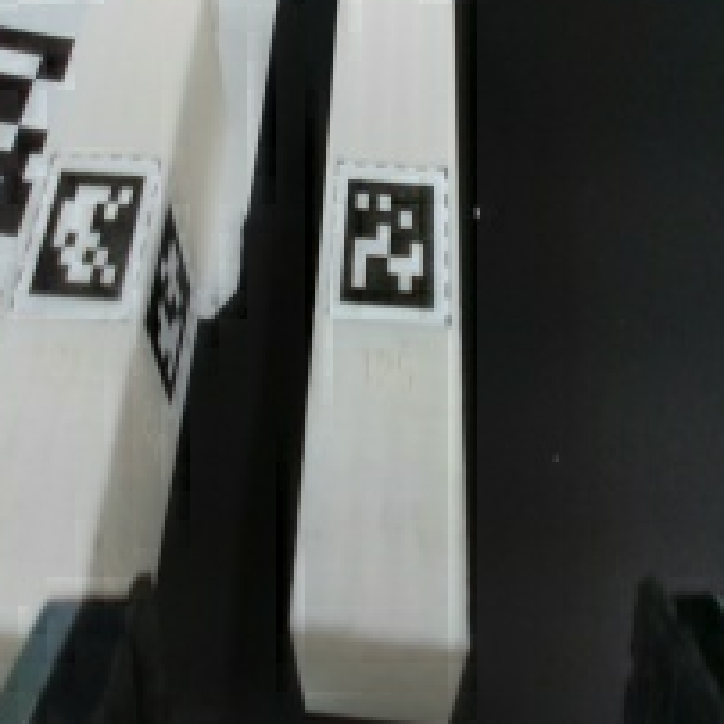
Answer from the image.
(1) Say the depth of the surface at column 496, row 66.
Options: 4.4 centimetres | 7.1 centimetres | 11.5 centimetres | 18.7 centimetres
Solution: 18.7 centimetres
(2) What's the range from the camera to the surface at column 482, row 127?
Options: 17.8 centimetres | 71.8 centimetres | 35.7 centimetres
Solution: 17.8 centimetres
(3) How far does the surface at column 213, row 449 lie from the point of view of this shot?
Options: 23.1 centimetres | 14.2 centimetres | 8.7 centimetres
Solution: 14.2 centimetres
